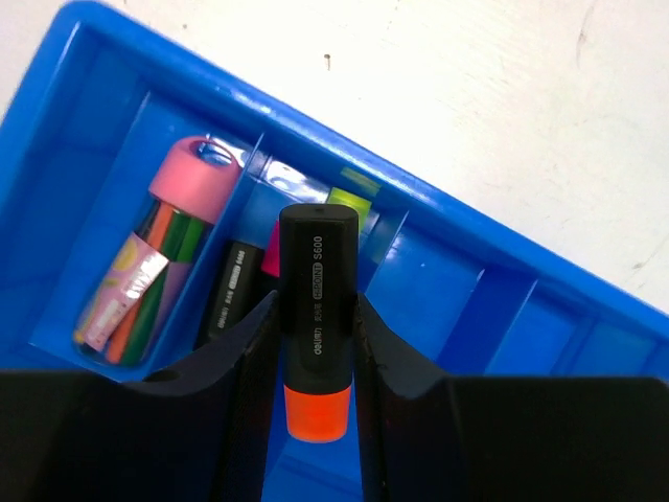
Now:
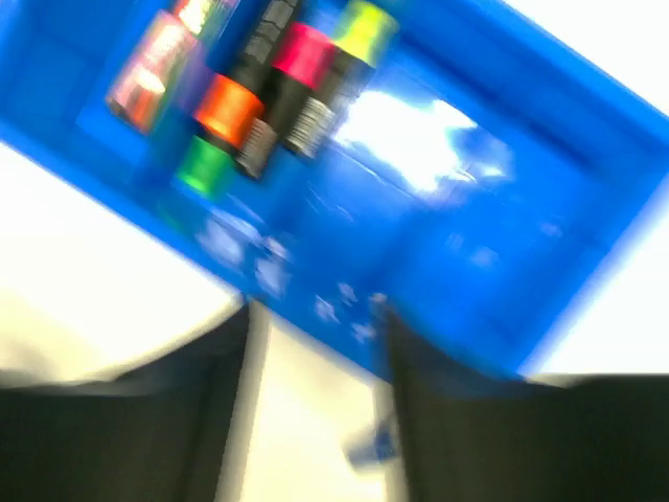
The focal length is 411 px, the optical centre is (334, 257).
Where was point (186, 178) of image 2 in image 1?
hidden
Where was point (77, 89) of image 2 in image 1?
[31, 316]
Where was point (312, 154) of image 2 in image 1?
hidden
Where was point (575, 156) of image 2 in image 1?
[575, 316]
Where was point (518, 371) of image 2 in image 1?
out of view
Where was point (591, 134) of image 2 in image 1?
[599, 316]
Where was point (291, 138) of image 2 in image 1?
hidden
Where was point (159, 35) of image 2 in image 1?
[136, 271]
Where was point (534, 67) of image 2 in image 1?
[551, 281]
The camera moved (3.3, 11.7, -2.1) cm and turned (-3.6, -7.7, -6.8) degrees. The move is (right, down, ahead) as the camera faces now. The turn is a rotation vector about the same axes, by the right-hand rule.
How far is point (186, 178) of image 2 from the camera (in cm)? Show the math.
Match in image 1: hidden, so can't triangulate
Depth by eye ≈ 29.3 cm
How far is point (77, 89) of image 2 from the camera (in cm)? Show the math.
Match in image 1: (31, 316)
Lens distortion: small
Without the rotation = (31, 316) rotated by (3.6, 7.7, 6.8) degrees = (107, 256)
Shift in y = 256 - 89 = 167 px
Pixels from centre = 256 - 257 = -1 px
Depth = (focal length * move down - pixels from centre * move ahead) / shift = (411 * 11.7 - (-1) * (-2.1)) / 167 = (4808.7 - 2.1) / 167 = 4806.6 / 167 = 28.8 cm
